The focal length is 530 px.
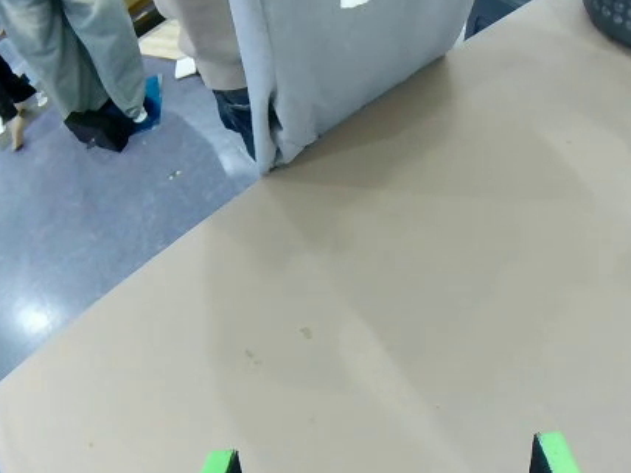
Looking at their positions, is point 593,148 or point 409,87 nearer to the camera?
point 593,148

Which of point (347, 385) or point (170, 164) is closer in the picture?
point (347, 385)

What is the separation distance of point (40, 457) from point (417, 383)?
39.8 cm

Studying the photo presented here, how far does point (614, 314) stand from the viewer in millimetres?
433

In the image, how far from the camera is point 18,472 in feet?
1.56

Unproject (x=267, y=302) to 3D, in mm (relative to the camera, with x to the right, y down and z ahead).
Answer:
(-47, 64, 517)

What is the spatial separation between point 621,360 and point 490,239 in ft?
0.56

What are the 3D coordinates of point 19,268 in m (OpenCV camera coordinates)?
(-1.101, 0.102, 1.777)

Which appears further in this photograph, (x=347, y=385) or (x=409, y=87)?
(x=409, y=87)

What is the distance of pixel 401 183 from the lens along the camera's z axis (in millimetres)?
555

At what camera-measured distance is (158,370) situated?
19.81 inches

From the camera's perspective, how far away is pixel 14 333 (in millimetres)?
1635

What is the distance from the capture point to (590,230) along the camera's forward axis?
0.48m

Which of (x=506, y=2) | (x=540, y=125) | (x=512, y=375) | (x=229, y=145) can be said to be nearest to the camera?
(x=512, y=375)

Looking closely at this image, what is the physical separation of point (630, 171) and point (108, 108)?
6.546ft

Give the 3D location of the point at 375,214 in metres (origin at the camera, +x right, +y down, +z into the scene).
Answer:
(0.061, -0.023, 0.542)

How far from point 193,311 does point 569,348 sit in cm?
36.4

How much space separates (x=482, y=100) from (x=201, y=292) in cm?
38.4

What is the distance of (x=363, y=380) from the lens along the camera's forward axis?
0.46 m

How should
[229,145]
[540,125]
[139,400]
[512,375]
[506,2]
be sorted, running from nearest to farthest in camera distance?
[512,375] < [139,400] < [540,125] < [506,2] < [229,145]

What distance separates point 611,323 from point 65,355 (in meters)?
0.56

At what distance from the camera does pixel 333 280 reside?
513 millimetres

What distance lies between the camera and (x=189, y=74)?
6.940 feet
